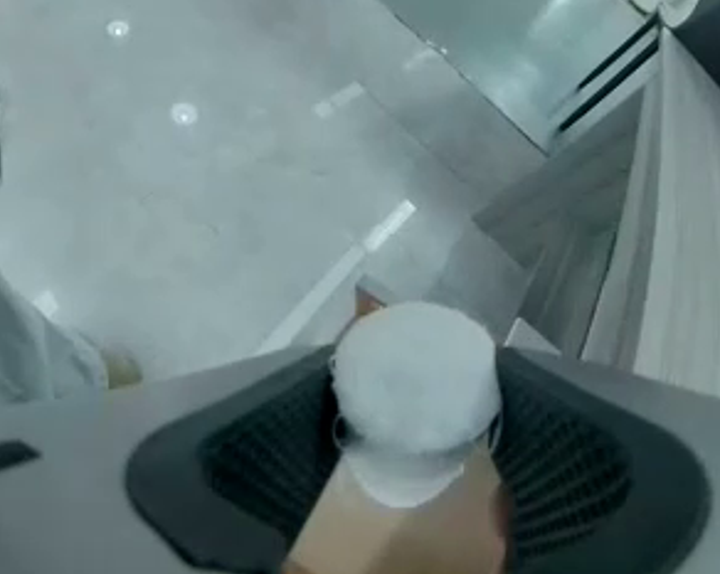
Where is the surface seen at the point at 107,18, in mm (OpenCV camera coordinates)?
(-787, -708, 814)

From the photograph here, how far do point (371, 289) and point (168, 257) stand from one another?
0.683 metres

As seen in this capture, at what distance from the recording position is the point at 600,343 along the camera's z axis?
0.835 ft

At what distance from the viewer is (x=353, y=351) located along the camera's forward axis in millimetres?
108

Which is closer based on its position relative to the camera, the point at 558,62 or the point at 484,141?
the point at 484,141

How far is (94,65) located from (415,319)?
3.787 ft

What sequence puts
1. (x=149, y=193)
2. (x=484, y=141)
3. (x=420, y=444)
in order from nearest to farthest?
(x=420, y=444), (x=149, y=193), (x=484, y=141)

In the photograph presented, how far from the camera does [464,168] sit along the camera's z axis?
103.3 cm

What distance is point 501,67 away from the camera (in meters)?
0.907

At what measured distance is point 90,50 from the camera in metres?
0.791

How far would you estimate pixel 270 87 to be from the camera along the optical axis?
3.102 ft

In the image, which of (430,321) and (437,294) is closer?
(430,321)

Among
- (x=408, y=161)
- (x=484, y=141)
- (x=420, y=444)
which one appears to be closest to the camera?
(x=420, y=444)

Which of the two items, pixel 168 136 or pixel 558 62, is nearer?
pixel 168 136

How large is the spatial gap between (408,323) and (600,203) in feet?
2.754

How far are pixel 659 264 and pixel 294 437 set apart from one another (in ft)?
0.727

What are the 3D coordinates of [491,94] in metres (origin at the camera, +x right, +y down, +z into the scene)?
(0.347, -0.502, 0.847)

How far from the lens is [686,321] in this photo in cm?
18.1

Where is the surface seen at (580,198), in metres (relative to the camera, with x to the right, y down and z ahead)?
(0.516, -0.186, 0.755)

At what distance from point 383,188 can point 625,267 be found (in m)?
0.784

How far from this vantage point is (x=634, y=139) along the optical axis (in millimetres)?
562

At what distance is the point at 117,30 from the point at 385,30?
0.789 metres

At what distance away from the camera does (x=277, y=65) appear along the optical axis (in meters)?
0.963
